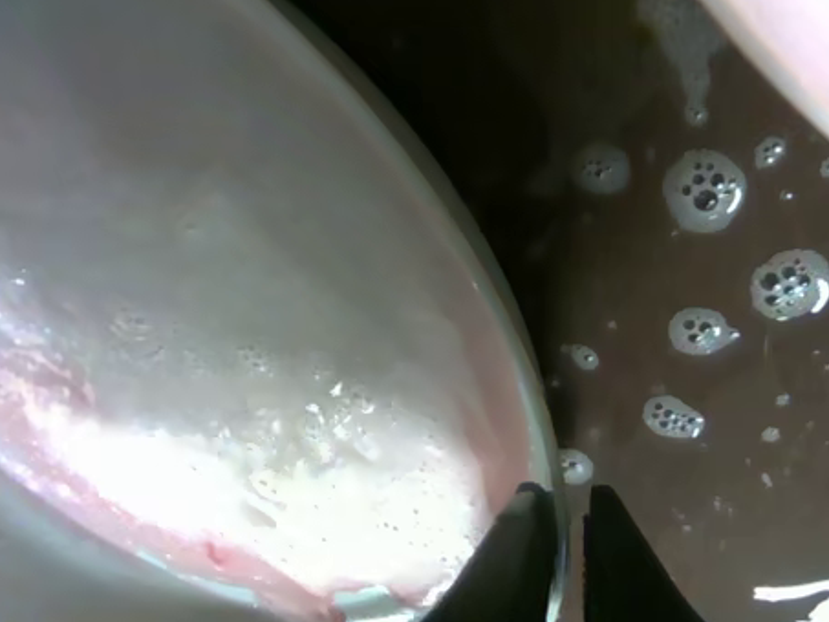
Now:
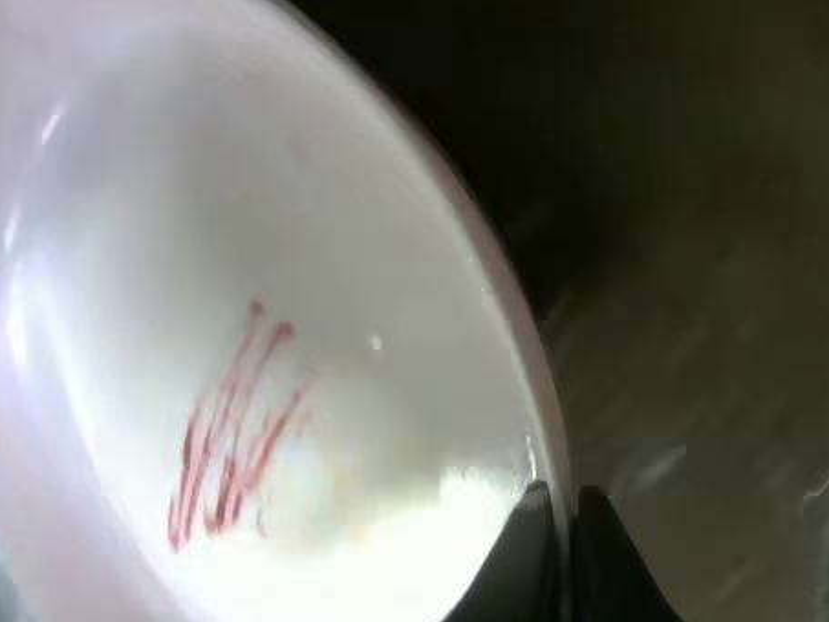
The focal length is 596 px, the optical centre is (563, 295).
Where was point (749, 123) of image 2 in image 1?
out of view
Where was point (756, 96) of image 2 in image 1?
out of view
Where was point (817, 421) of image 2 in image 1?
out of view
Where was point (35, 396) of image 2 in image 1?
out of view
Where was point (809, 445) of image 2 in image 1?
out of view
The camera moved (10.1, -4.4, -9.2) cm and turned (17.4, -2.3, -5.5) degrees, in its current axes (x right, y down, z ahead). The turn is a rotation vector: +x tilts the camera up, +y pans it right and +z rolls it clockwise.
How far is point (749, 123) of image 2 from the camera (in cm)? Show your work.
Same point in image 1: out of view, so can't triangulate
Depth ≈ 12.1 cm
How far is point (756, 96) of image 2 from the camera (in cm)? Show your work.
Same point in image 1: out of view, so can't triangulate
Depth ≈ 12.0 cm
